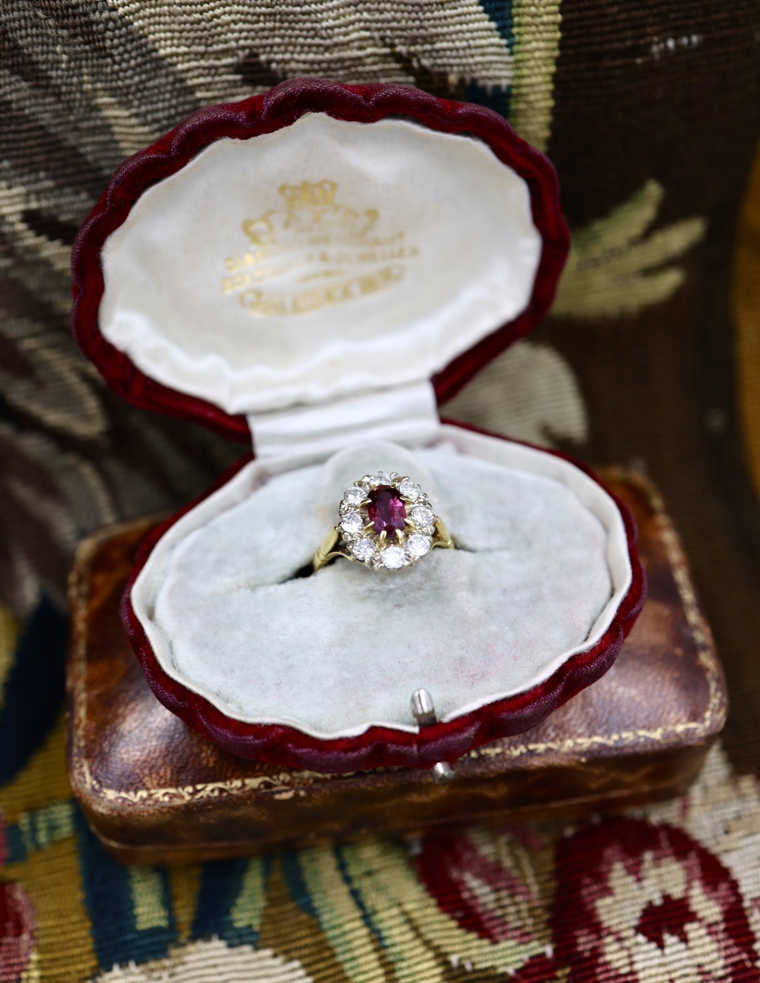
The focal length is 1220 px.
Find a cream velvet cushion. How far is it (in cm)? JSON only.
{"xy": [383, 618], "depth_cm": 15.3}
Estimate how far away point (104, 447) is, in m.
0.20
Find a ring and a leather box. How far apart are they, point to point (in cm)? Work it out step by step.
Ring: pixel (384, 525), depth ≈ 15.1 cm
Leather box: pixel (490, 784), depth ≈ 16.1 cm
Gap in the image plane ≈ 3.7 cm
Depth gap = 16.1 - 15.1 = 1.0 cm
Distance = √(gap in the image plane² + depth gap²) = √(3.7² + 1.0²) = 3.8 cm
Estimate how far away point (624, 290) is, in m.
0.20
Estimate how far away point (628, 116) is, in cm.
18.0
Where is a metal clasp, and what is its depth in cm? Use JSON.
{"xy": [428, 721], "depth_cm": 14.0}
